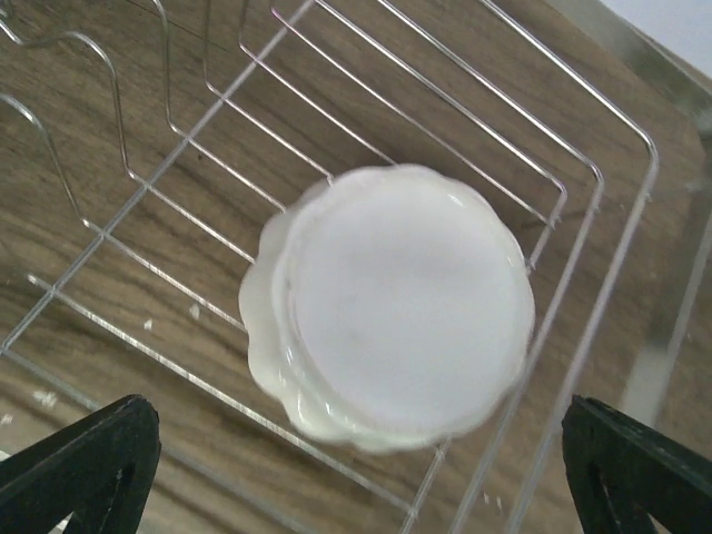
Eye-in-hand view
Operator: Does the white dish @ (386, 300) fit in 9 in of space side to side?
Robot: yes
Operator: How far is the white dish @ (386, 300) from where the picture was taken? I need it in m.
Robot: 0.180 m
